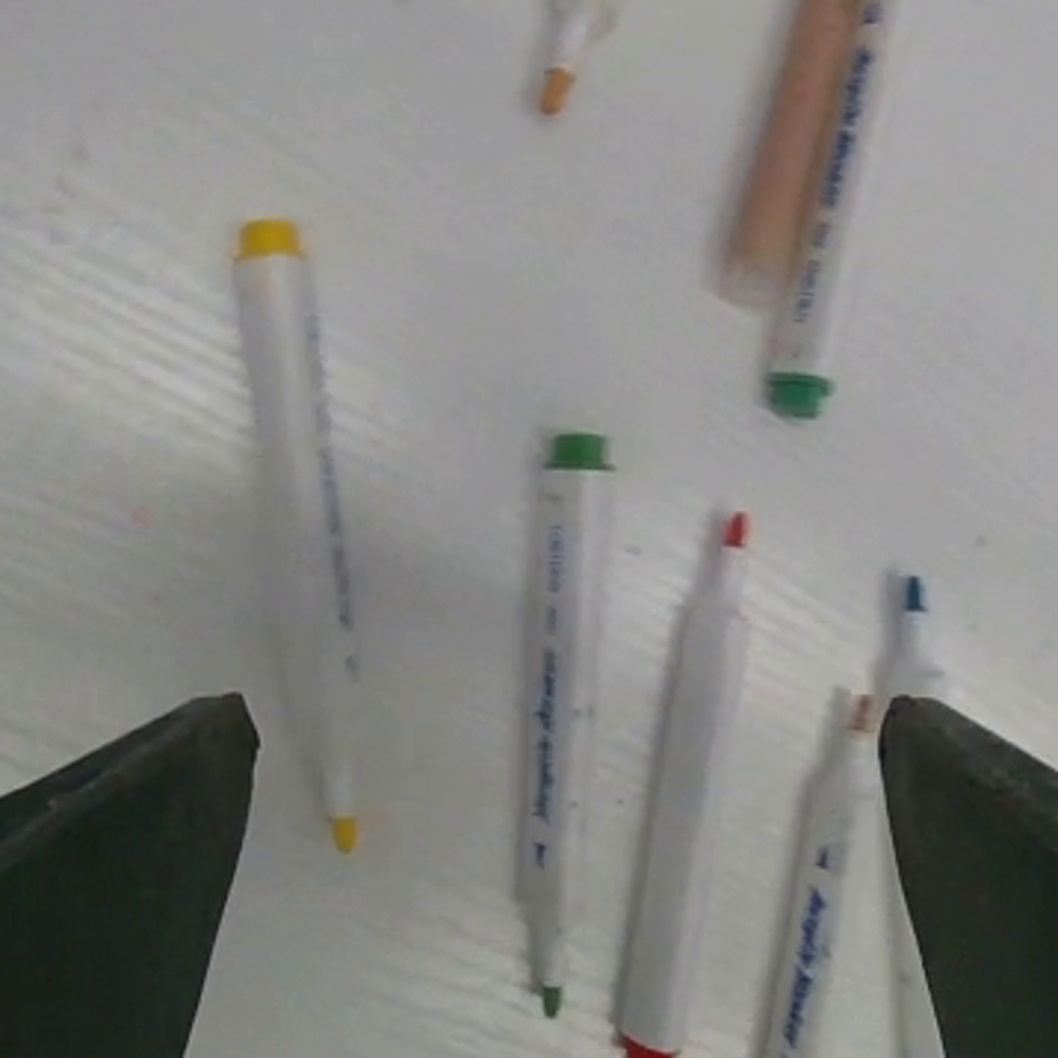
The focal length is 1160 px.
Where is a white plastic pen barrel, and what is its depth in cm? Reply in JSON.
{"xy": [574, 486], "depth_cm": 21.9}
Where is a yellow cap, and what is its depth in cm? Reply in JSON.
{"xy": [264, 237], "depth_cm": 20.2}
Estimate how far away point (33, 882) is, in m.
0.095
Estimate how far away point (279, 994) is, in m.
0.217
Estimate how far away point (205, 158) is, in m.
0.201
